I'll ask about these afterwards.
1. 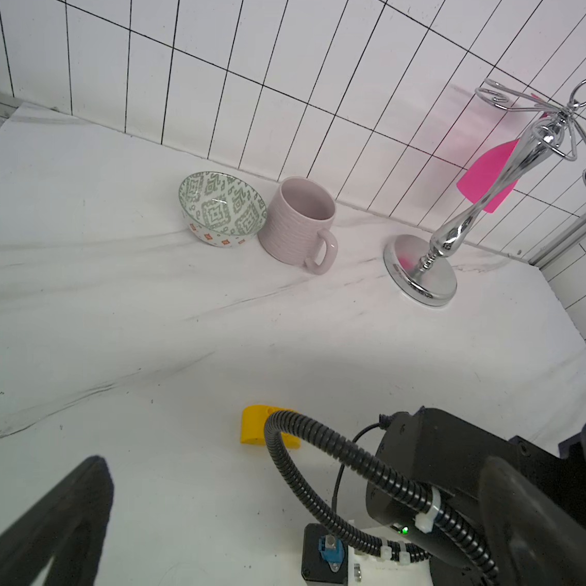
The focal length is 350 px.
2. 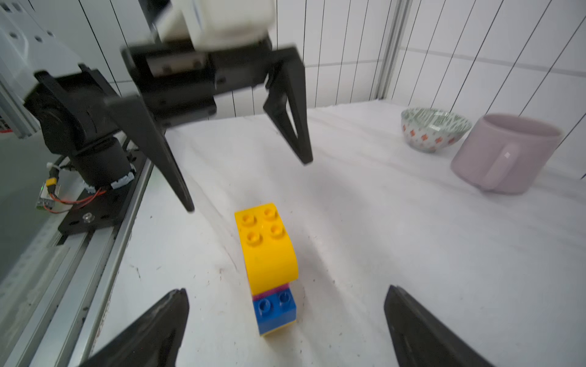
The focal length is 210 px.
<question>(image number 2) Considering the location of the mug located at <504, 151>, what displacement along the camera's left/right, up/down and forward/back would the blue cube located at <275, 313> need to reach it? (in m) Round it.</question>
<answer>0.30 m to the right / 0.13 m up / 0.11 m forward</answer>
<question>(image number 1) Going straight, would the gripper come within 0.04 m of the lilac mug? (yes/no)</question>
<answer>no</answer>
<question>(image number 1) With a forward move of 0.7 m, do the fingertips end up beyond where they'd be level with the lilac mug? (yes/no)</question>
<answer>yes</answer>
